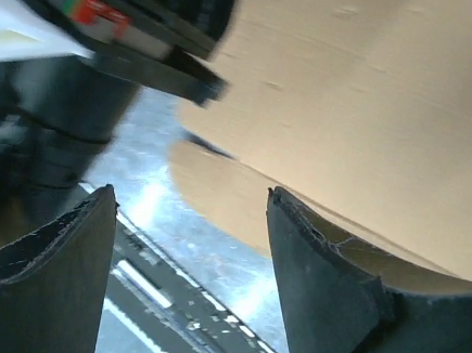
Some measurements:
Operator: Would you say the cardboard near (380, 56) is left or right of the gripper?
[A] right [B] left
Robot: [A]
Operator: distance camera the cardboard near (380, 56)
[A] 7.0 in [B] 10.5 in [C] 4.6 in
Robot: [B]
